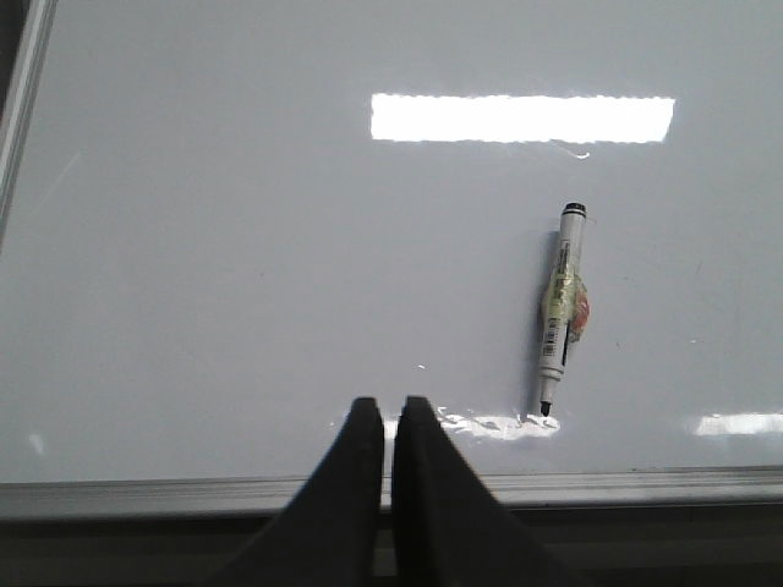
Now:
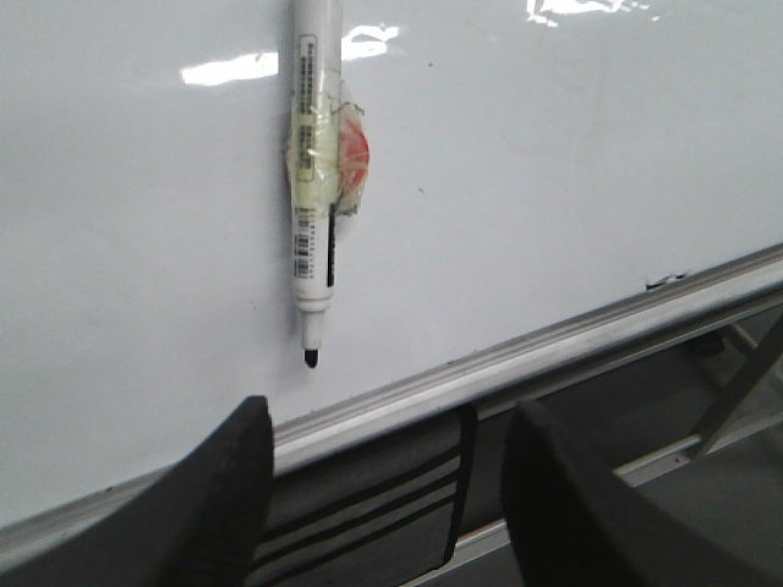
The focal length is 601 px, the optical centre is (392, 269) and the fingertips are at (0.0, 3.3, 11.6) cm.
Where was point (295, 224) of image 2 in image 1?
[547, 327]
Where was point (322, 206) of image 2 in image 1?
[564, 318]
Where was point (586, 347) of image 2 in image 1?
[743, 490]
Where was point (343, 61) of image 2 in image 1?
[581, 259]
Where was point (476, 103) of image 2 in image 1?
[654, 303]
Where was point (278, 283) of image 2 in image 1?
[524, 374]
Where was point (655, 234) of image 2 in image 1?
out of view
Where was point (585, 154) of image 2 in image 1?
[728, 350]
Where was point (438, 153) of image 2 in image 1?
[630, 326]
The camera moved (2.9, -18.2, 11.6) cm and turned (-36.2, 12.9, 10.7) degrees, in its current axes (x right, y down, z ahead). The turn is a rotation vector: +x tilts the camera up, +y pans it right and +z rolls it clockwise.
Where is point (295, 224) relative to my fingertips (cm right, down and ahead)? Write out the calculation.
Match in image 1: (547, 327)
Lens distortion: small
Corrected for the turn = (547, 327) rotated by (36.2, -12.9, -10.7) degrees = (387, -104)
Parallax in y = -104 − 224 = -328 px
Pixels from centre = -104 − 269 = -373 px
Depth = (focal length × move down − pixels from centre × move ahead) / parallax = (601 × (-18.2) − (-373) × 11.6) / (-328) = (-10938.2 − (-4326.8)) / (-328) = -6611.4 / (-328) = 20.2 cm
Right of the camera = (x − centre x) × depth / focal length = (295 − 392) × 20.2 / 601 = -3.3 cm
Down from the camera = (y − centre y) × depth / focal length = (224 − 269) × 20.2 / 601 = -1.5 cm
From the fingertips = (right, down, depth) − fingertips = (-3.3, -1.5, 20.2) − (0.0, 3.3, 11.6) = (-3.3, -4.8, 8.6) cm
If I closed now, would that point be between the fingertips? no
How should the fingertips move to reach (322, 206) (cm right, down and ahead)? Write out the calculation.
Match in image 1: (564, 318)
Lens distortion: small
Corrected for the turn = (564, 318) rotated by (36.2, -12.9, -10.7) degrees = (405, -119)
Parallax in y = -119 − 206 = -325 px
Pixels from centre = -119 − 269 = -388 px
Depth = (focal length × move down − pixels from centre × move ahead) / parallax = (601 × (-18.2) − (-388) × 11.6) / (-325) = (-10938.2 − (-4500.8)) / (-325) = -6437.4 / (-325) = 19.8 cm
Right of the camera = (x − centre x) × depth / focal length = (322 − 392) × 19.8 / 601 = -2.3 cm
Down from the camera = (y − centre y) × depth / focal length = (206 − 269) × 19.8 / 601 = -2.1 cm
From the fingertips = (right, down, depth) − fingertips = (-2.3, -2.1, 19.8) − (0.0, 3.3, 11.6) = (-2.3, -5.4, 8.2) cm
If I closed now, would that point be between the fingertips? no
